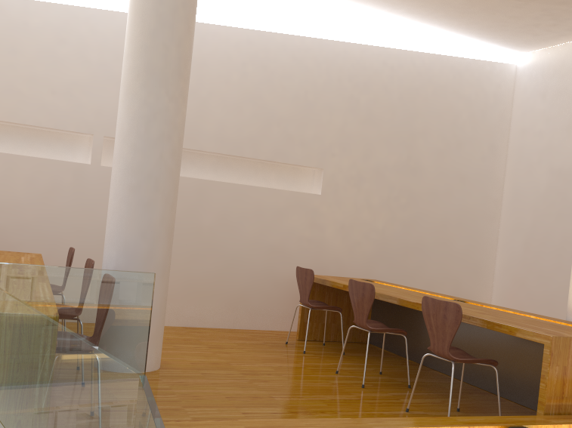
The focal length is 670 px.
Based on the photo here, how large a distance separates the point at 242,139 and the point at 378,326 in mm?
2485

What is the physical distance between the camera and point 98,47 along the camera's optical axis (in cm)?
594

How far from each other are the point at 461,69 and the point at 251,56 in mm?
2382

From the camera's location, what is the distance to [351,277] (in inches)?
269

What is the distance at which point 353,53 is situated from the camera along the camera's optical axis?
6802 millimetres

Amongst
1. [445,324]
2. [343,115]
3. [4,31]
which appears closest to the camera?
[445,324]

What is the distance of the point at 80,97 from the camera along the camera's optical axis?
232 inches

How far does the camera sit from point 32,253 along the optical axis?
531 cm

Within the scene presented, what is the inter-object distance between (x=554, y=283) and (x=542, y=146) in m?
1.46

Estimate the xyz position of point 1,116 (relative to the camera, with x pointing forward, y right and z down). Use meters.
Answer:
(5.67, -2.34, -0.80)

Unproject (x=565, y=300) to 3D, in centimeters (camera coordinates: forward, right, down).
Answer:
(642, 273, 85)

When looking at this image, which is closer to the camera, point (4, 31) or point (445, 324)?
point (445, 324)

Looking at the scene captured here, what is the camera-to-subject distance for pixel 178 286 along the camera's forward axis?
20.3ft

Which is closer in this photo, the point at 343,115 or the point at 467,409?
the point at 467,409

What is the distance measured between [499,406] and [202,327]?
3316mm

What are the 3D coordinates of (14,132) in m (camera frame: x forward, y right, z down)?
(5.91, -2.33, -0.70)

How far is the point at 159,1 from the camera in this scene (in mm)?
4231

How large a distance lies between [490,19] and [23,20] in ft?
13.8

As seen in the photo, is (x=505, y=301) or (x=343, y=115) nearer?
(x=343, y=115)

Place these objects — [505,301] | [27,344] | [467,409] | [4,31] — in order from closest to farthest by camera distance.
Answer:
1. [27,344]
2. [467,409]
3. [4,31]
4. [505,301]

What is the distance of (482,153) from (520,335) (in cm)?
433

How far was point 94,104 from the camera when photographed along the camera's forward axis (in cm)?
593

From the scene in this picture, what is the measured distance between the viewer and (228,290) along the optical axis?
20.9ft
